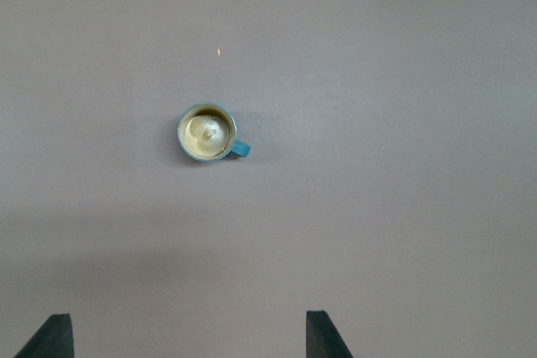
the cup est. width = 9 cm
camera-to-handle distance = 62 cm
